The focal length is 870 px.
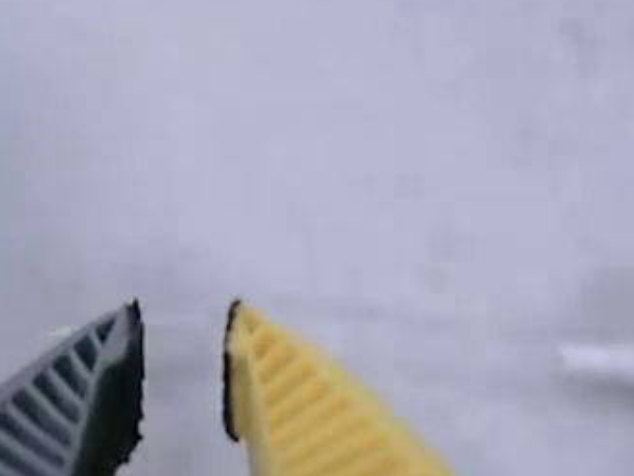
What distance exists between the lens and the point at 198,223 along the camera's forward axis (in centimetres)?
18.1

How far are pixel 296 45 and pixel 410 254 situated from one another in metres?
0.046

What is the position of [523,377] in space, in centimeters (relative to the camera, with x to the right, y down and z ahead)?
(3.7, 2.5, 16.6)

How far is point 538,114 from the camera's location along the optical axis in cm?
15.8

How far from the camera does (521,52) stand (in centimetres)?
15.8

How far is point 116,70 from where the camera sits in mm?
182

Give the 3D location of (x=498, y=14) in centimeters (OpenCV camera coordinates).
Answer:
(3.2, -4.0, 15.8)

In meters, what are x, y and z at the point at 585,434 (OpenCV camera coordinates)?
(0.047, 0.035, 0.164)

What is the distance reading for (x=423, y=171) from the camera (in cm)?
16.6

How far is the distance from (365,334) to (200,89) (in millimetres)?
60

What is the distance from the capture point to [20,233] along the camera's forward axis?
0.641 ft

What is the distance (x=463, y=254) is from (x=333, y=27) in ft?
0.163

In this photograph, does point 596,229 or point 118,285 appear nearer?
point 596,229

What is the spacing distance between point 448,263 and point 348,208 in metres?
0.022

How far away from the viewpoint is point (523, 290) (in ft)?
0.537

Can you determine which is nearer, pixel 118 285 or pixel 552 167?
pixel 552 167

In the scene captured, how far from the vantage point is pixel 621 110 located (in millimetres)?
154

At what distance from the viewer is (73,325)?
19.4 centimetres

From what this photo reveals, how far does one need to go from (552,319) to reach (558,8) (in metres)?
0.055

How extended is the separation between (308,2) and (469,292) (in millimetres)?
63
